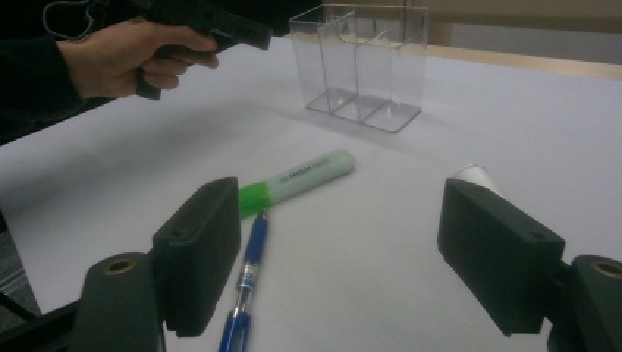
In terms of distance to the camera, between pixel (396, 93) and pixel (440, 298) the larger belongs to pixel (396, 93).
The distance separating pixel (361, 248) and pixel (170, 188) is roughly 192 mm.
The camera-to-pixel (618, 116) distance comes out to 289 mm.
